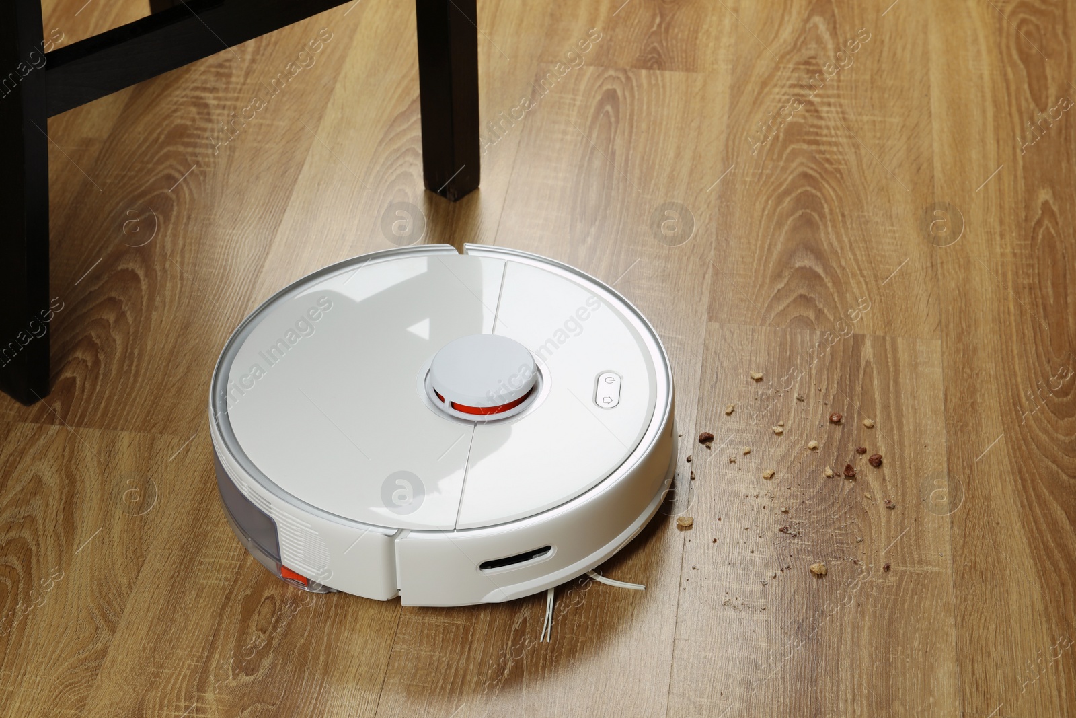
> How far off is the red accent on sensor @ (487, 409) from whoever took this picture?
1.221 m
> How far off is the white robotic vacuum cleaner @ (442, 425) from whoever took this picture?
1.221 m
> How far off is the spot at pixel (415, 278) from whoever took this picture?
1.330 m
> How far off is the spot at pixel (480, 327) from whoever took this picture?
1.289 m
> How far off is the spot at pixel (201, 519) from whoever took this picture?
1.294 m
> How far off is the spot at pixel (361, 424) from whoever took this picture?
1.218 m
